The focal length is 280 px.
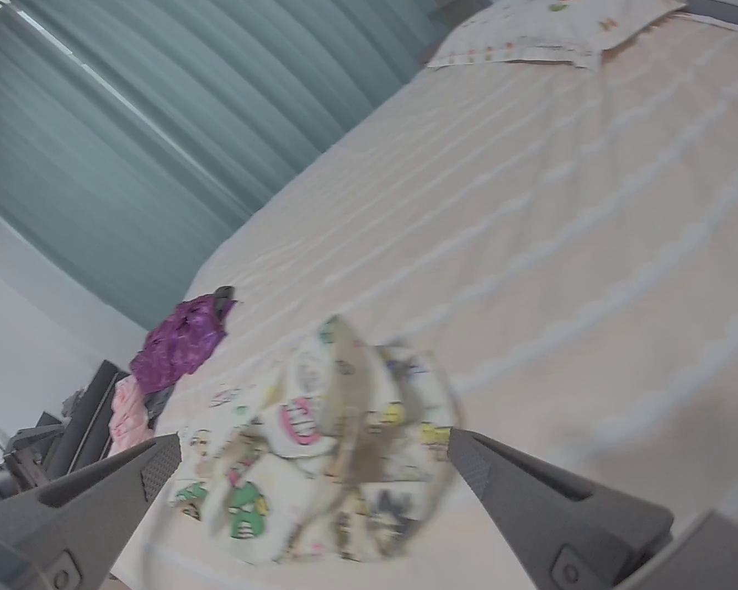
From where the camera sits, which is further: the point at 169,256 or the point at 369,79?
the point at 169,256

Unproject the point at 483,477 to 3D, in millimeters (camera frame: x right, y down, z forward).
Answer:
(35, 52, 74)

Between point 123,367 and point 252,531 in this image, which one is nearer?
point 252,531

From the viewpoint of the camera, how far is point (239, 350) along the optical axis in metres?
0.491

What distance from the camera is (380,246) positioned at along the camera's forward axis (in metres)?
0.411

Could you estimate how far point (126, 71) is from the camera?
92.1cm

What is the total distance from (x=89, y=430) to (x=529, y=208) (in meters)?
2.679

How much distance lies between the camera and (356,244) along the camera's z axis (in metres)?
0.459

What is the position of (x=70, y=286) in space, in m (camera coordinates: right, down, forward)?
(-2.502, -0.079, 1.596)

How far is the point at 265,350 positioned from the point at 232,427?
0.193 metres

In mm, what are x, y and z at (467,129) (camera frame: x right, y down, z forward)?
(184, -287, 465)

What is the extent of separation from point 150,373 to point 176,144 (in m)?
1.365

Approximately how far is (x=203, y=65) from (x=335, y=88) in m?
0.694

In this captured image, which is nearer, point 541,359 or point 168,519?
point 541,359

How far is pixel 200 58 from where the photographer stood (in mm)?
1016

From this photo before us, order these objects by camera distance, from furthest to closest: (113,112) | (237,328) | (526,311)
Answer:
(113,112), (237,328), (526,311)

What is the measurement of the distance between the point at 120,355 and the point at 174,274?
964 millimetres

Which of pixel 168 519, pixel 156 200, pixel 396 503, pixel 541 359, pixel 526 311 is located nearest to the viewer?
pixel 396 503

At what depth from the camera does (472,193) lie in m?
0.354

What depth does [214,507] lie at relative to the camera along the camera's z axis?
0.598ft

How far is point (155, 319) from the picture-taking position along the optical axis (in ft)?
6.670

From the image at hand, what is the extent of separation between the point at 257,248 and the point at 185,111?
1076 mm

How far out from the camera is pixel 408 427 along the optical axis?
0.204 metres
